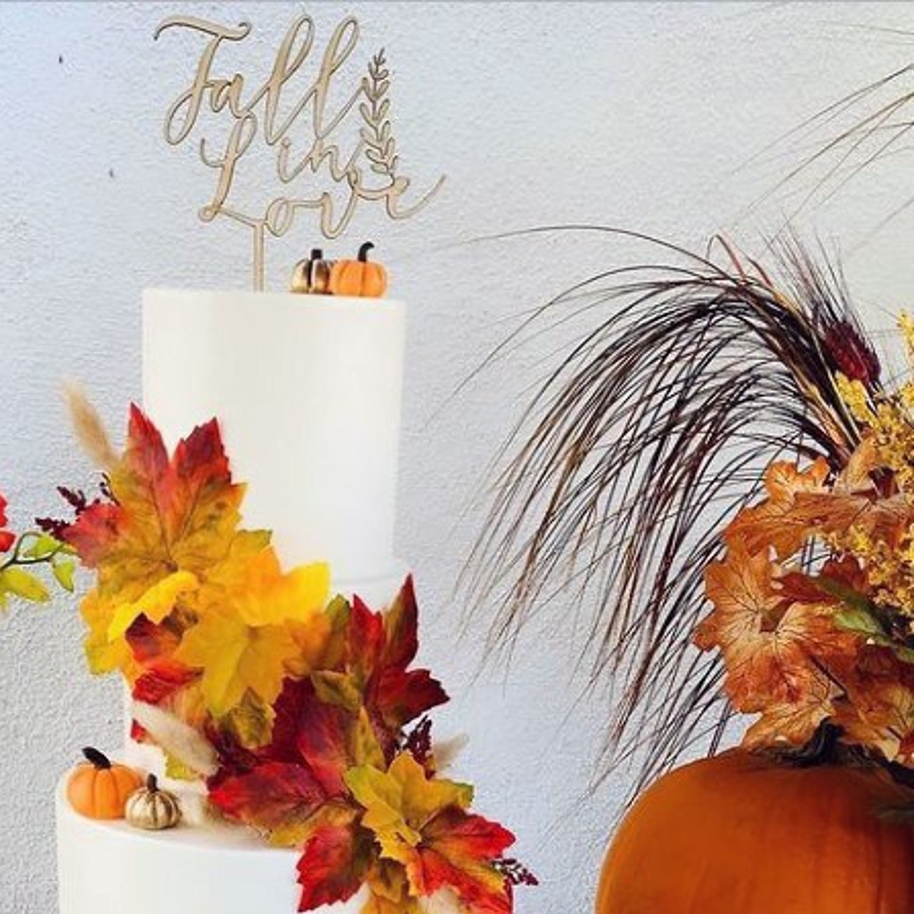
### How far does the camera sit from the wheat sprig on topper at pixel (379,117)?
1238 mm

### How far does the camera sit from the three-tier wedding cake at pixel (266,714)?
1181 mm

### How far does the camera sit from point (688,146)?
1718 mm

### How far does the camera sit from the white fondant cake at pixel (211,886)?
1169 mm

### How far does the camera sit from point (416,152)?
1709 mm

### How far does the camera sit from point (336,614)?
1183 mm

